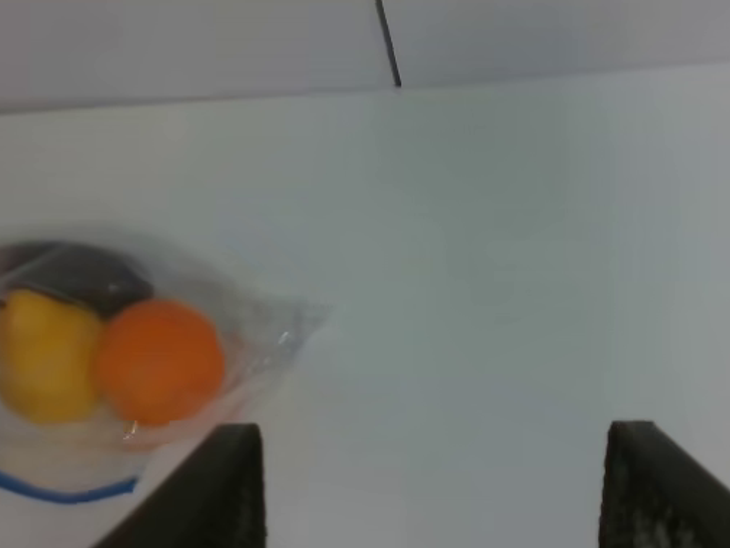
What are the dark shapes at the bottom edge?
They appear to be the black fingers of the gripper.

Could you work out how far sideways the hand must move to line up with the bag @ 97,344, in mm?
181 to the left

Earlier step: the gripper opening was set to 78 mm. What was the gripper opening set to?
78 mm

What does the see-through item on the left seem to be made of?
Clear, thin plastic

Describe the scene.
A pale, mostly empty surface is seen from above, with a clear plastic bag at the left holding orange, yellow and dark items. A blue strip runs near the bag's lower edge. Two dark gripper fingers show at the bottom, and a thin dark line is visible at the top.

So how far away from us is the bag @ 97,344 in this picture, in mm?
518

